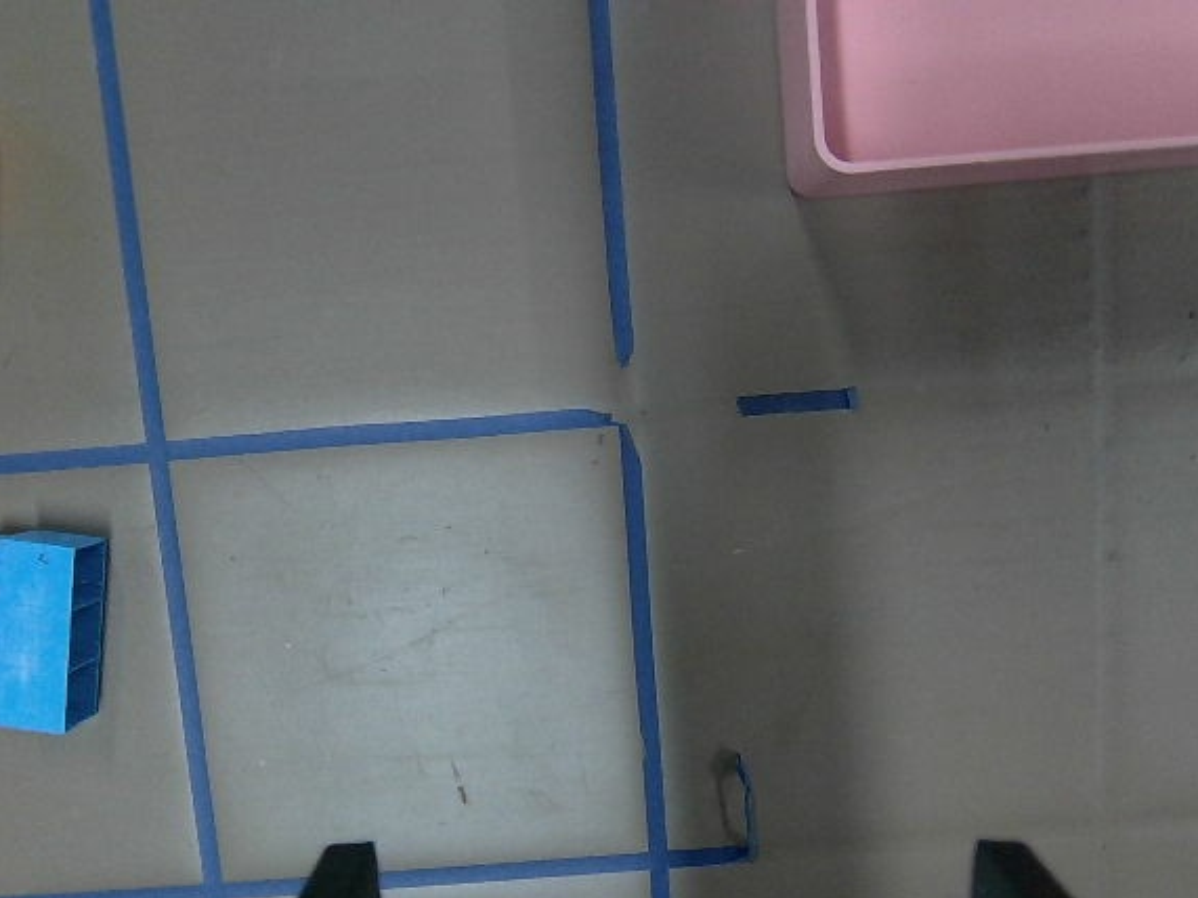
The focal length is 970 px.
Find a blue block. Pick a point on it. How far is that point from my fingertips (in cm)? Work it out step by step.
Where the fingertips would meet: pixel (683, 856), depth ≈ 16.0 cm
Blue block: pixel (36, 628), depth ≈ 47.5 cm
Ahead = object depth − fingertip depth = 47.5 − 16.0 = 31.5 cm
Right of the fingertips ≈ -29.1 cm
Down from the fingertips ≈ 0.2 cm
Distance = √(ahead² + right² + down²) = √(31.5² + (-29.1)² + 0.2²) = 42.9 cm
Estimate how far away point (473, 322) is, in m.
0.487
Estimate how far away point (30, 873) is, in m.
0.525
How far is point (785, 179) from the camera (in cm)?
47.8
